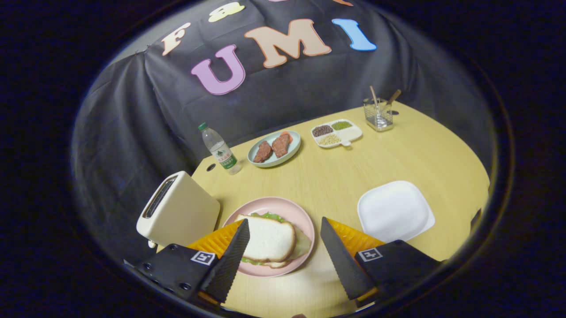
The surface at (x=332, y=155) — depth?
1. 0.265 metres
2. 0.426 metres
2
The surface at (x=253, y=120) — depth?
1. 1.556 metres
2. 0.406 metres
3. 0.795 metres
3
The surface at (x=386, y=247) — depth?
1. 0.100 metres
2. 0.061 metres
3. 0.164 metres
2
The surface at (x=258, y=70) — depth?
1. 2.554 metres
2. 1.230 metres
3. 5.303 metres
4. 0.592 metres
4
The surface at (x=262, y=99) — depth?
1. 0.714 metres
2. 2.900 metres
3. 1.439 metres
1
